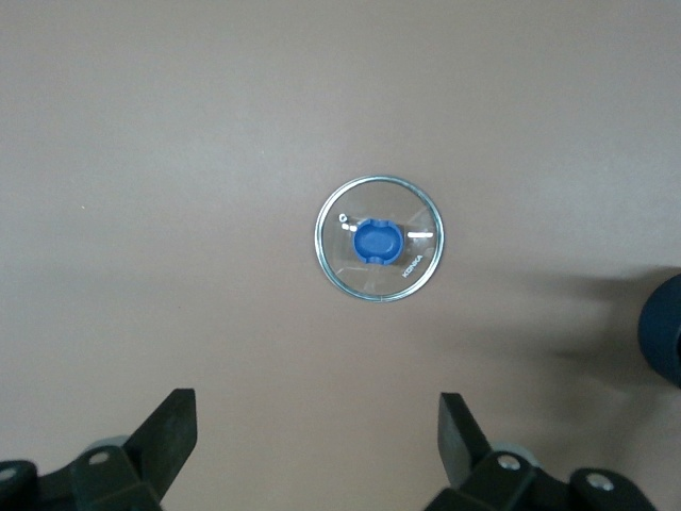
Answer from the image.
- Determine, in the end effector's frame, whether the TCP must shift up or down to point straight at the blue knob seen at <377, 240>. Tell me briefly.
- You'd move up.
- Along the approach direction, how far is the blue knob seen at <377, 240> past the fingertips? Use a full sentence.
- Counting only the direction the gripper points, the blue knob seen at <377, 240> is ahead of the jaw tips by 351 mm.
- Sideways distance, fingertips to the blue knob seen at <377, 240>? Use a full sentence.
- The left/right displacement of the blue knob seen at <377, 240> relative to the tool tip is 51 mm right.
